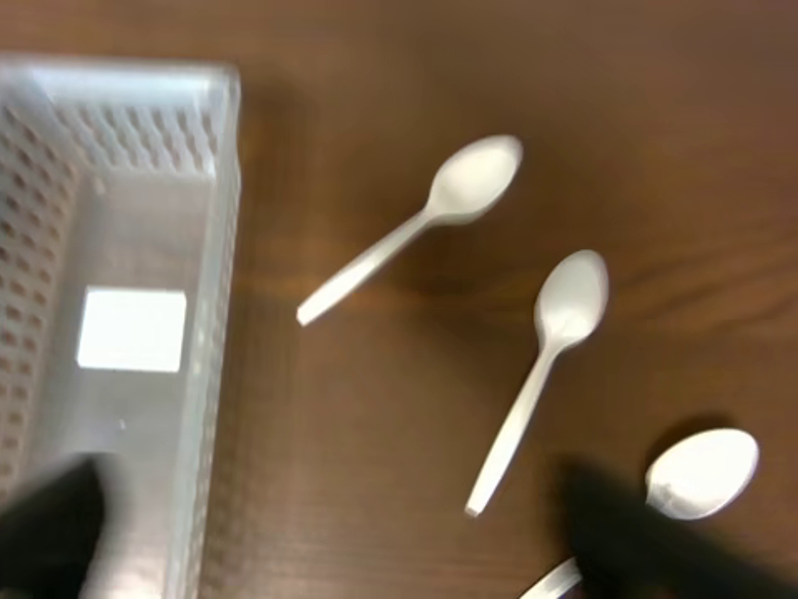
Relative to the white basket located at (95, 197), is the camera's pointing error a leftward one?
no
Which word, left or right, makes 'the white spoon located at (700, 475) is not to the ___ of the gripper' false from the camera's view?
right
